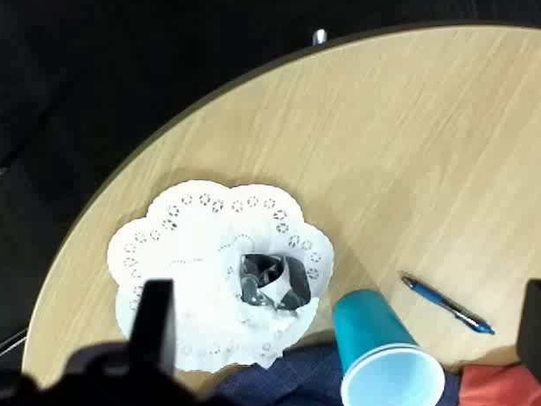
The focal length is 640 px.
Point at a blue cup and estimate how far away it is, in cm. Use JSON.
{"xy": [392, 384], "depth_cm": 65.4}
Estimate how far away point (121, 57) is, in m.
1.250
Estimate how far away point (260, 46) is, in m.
1.265
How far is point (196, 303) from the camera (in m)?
0.672
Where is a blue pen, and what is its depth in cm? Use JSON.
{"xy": [424, 290], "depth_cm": 69.4}
